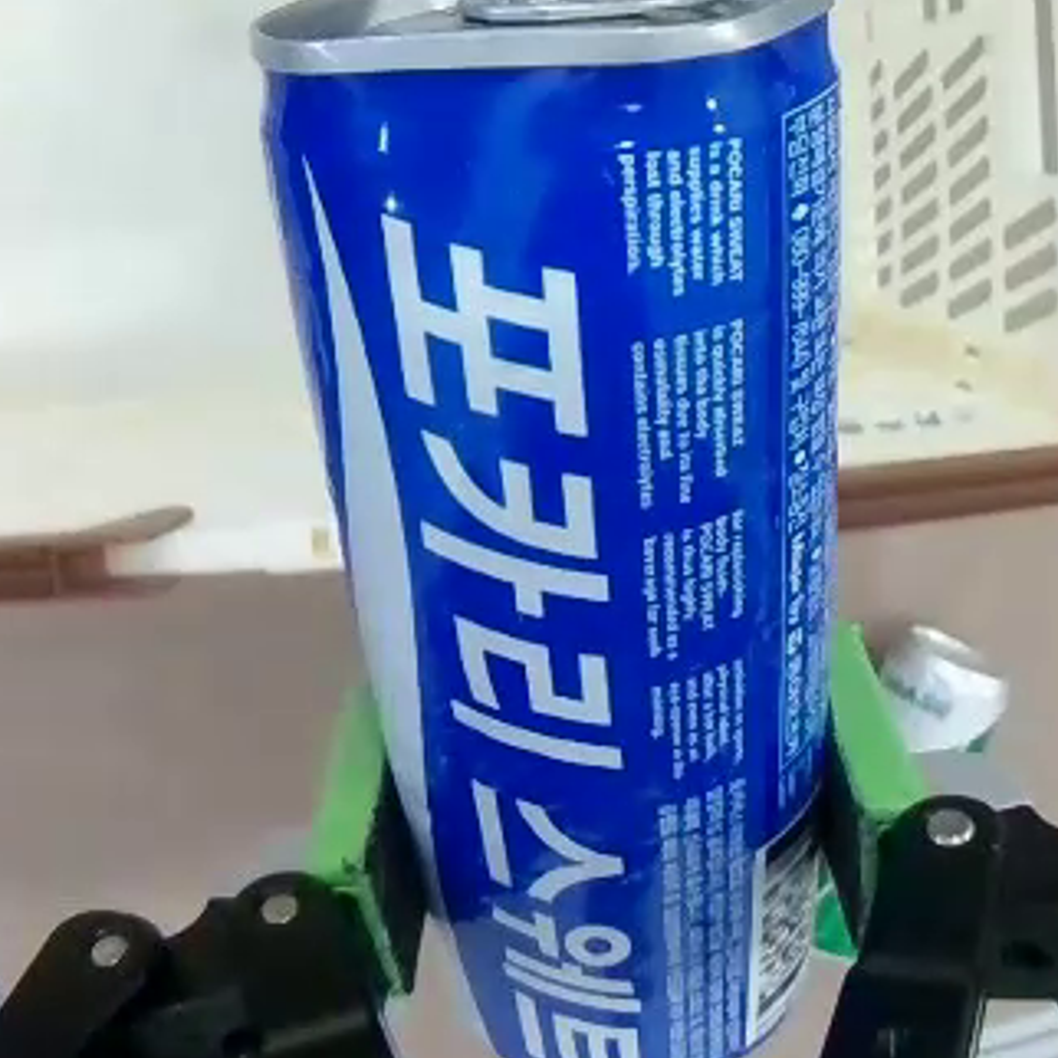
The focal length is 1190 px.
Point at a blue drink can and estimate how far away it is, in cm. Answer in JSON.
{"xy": [556, 172], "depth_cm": 8.2}
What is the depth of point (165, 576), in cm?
22.9
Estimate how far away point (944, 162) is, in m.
0.36
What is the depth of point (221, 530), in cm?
23.4
